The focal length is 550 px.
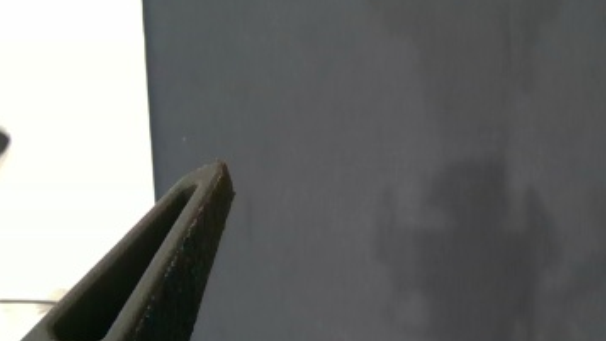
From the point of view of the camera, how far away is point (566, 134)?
0.392 m

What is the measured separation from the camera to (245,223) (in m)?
0.471

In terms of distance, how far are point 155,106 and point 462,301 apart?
0.993ft

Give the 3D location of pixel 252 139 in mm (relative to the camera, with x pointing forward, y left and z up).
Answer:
(468, 39, 24)

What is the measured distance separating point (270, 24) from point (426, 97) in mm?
139

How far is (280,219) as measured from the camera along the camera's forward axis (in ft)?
1.516

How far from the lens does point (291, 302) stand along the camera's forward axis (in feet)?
1.513

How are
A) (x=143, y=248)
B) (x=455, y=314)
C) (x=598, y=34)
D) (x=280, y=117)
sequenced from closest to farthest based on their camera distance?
1. (x=143, y=248)
2. (x=598, y=34)
3. (x=455, y=314)
4. (x=280, y=117)

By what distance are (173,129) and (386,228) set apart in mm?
197

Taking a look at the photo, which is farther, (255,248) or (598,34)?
(255,248)

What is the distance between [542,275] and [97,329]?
0.382 m

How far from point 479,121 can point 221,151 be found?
8.35 inches

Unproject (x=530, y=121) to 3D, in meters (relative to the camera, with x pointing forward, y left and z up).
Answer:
(0.400, -0.173, 0.038)

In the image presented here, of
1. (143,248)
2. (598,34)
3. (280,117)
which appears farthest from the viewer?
(280,117)

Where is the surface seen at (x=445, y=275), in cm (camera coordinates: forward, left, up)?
(42.3, -11.4, -8.4)

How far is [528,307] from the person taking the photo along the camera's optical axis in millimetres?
402

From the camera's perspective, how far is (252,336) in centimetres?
47.2

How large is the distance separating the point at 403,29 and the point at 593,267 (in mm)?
235

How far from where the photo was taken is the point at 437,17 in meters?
0.419

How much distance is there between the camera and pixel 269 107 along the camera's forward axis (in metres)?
0.462

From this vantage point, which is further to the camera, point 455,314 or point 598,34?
point 455,314

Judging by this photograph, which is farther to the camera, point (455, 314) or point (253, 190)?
point (253, 190)

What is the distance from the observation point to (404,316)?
17.05 inches
